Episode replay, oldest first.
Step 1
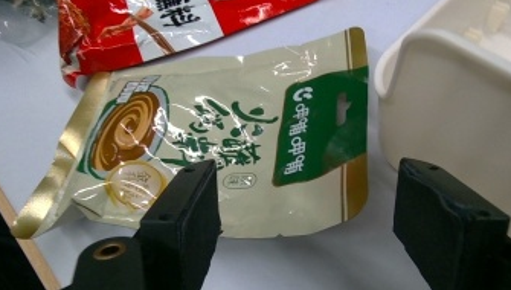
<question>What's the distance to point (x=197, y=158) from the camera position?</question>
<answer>Roughly 17.9 centimetres</answer>
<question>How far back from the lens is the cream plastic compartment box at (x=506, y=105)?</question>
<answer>Roughly 7.9 centimetres</answer>
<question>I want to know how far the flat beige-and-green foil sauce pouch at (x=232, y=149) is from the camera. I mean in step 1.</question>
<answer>Roughly 17.9 centimetres</answer>
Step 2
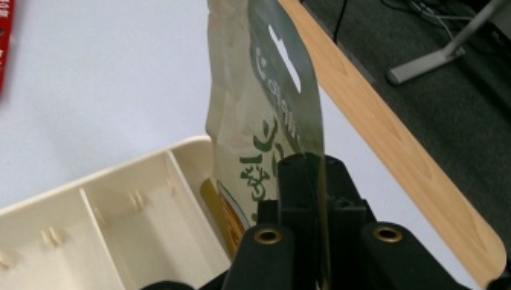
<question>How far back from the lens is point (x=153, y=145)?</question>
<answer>Roughly 26.0 centimetres</answer>
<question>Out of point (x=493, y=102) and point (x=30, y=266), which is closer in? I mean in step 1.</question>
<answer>Point (x=493, y=102)</answer>
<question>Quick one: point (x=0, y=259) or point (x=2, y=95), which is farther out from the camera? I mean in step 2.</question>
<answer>Point (x=2, y=95)</answer>
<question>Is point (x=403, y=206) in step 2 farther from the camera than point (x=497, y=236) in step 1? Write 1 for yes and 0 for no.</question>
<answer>1</answer>
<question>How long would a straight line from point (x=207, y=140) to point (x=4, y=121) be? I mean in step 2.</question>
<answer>Roughly 15.0 centimetres</answer>
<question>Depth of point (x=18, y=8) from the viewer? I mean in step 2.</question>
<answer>Roughly 28.8 centimetres</answer>
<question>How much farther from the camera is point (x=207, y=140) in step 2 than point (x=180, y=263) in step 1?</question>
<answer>13.5 centimetres</answer>
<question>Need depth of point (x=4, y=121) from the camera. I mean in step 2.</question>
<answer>Roughly 24.3 centimetres</answer>
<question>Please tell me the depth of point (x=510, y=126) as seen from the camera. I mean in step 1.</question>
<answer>Roughly 8.2 centimetres</answer>
